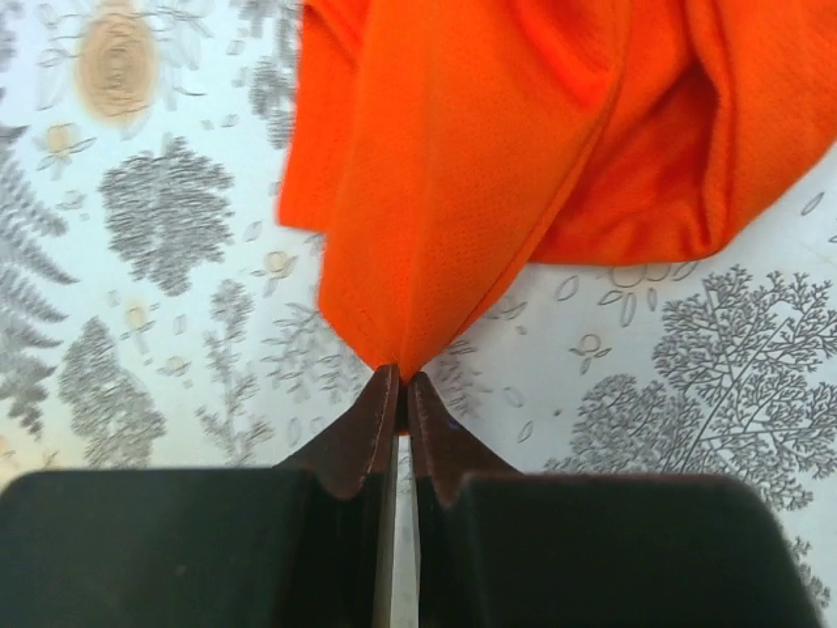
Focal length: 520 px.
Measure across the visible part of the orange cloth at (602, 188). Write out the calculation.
Actual span ≈ 14.2 cm
Edges: (283, 188), (784, 188)
Apparent span = 784 - 283 = 501 px
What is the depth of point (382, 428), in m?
0.098
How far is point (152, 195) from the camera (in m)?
0.199
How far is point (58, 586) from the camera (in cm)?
2.9
